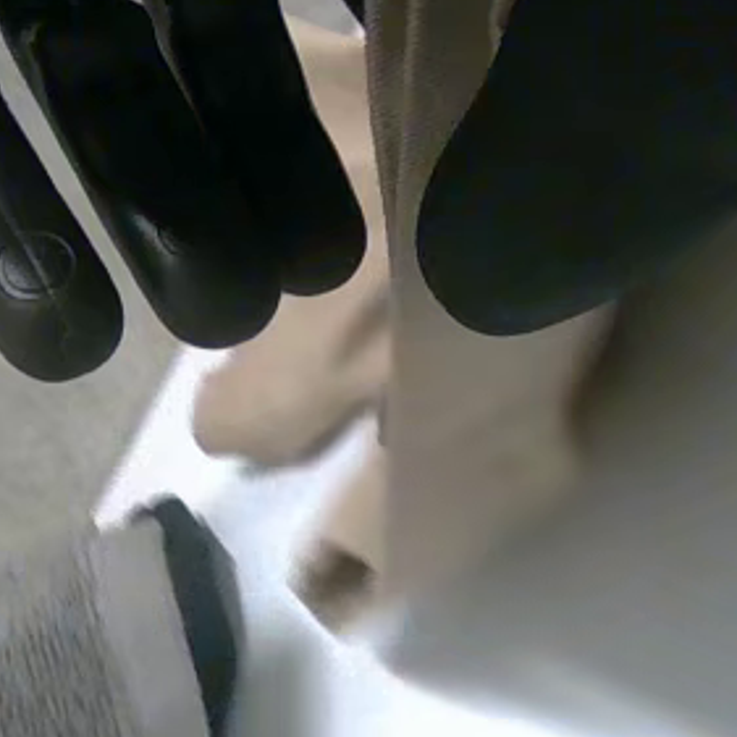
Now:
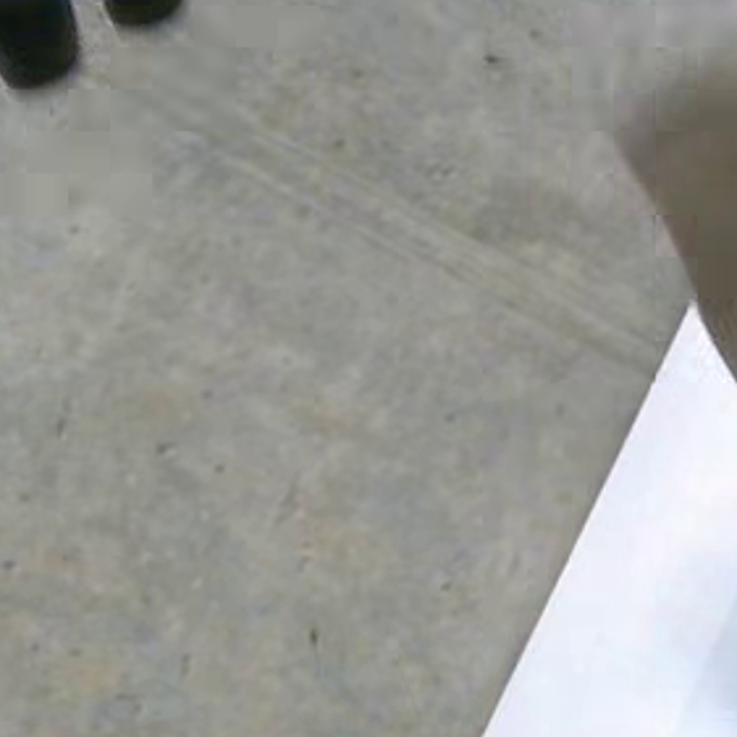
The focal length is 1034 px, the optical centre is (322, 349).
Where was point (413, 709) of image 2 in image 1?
[45, 480]
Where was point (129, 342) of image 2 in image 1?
out of view
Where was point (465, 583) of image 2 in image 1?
[91, 382]
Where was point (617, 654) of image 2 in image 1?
[189, 421]
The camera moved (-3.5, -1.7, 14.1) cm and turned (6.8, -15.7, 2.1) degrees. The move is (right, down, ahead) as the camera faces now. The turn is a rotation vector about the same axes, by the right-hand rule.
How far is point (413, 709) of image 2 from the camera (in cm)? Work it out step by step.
In image 1: (45, 480)
Lens distortion: small
Without the rotation = (45, 480) rotated by (-6.8, 15.7, -2.1) degrees = (339, 606)
Parallax in y = 606 - 709 = -103 px
Pixels from centre = 606 - 349 = 257 px
Depth = (focal length * move down - pixels from centre * move ahead) / parallax = (1034 * (-1.7) - 257 * 14.1) / (-103) = (-1757.8 - 3623.7) / (-103) = -5381.5 / (-103) = 52.2 cm
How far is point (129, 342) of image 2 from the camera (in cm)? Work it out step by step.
In image 1: out of view, so can't triangulate
Depth: about 51.8 cm
